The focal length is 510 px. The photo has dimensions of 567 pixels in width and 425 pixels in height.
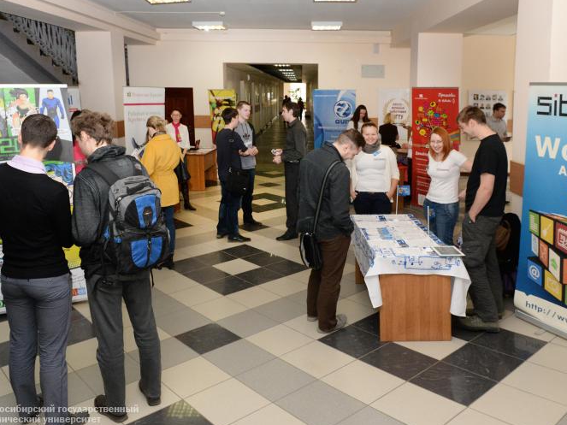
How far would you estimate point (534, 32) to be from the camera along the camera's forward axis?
4.41m

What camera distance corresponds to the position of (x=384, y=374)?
330 cm

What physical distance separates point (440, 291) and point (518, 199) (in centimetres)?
156

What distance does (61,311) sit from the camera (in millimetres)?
2717

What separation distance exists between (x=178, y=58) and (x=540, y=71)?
9478 millimetres

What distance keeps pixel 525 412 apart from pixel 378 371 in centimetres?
90

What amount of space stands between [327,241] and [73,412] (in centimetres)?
192

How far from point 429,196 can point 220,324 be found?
2.18 meters

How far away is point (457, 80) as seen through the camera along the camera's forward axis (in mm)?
9015

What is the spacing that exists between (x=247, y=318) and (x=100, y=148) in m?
2.09

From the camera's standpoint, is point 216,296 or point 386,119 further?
point 386,119

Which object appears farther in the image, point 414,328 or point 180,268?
point 180,268

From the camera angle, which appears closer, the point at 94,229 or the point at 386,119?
the point at 94,229

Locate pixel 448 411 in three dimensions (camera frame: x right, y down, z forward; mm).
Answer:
(931, 1124, 2863)

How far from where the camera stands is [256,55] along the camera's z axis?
12.1 metres

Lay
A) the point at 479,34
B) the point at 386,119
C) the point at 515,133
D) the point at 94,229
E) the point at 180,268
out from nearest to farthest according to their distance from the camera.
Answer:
the point at 94,229, the point at 515,133, the point at 180,268, the point at 386,119, the point at 479,34

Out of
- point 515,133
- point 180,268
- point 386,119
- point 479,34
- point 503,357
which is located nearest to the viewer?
point 503,357

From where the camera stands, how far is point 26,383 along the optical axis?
286 cm

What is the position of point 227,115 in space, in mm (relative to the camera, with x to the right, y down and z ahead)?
(-660, -1150, 6143)

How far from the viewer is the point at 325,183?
3542mm

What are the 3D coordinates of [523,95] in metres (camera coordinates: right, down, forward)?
(2.19, -1.07, 4.60)

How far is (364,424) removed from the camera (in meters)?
2.77

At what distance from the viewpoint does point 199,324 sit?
13.7 feet
